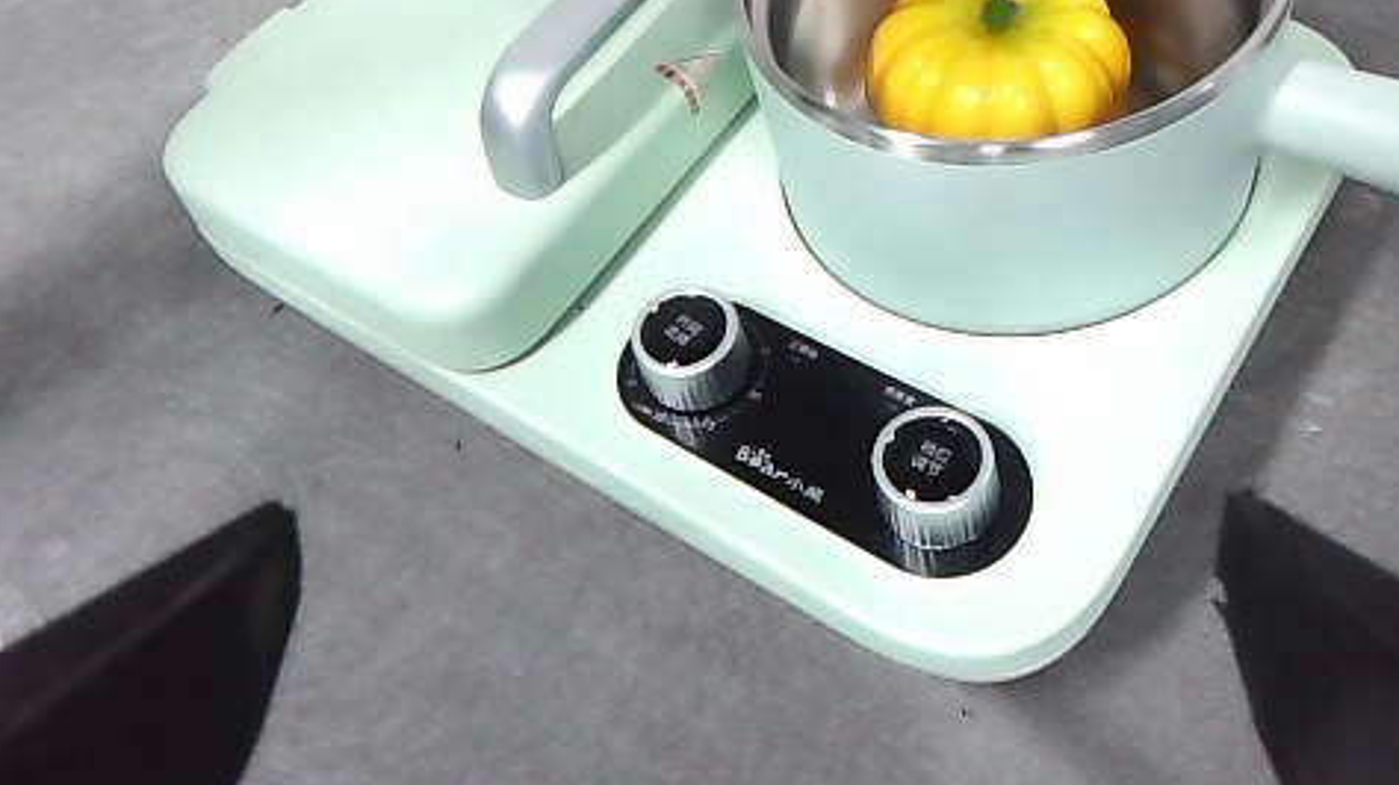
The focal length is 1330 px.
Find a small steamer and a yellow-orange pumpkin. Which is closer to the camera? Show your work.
Small steamer: at (1058, 228), depth ≈ 35.5 cm
Yellow-orange pumpkin: at (999, 45), depth ≈ 40.1 cm
Comparison: 35.5 < 40.1
Closer: small steamer
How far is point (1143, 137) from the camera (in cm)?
33.3
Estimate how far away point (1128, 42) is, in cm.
41.6
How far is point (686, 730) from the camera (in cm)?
39.4
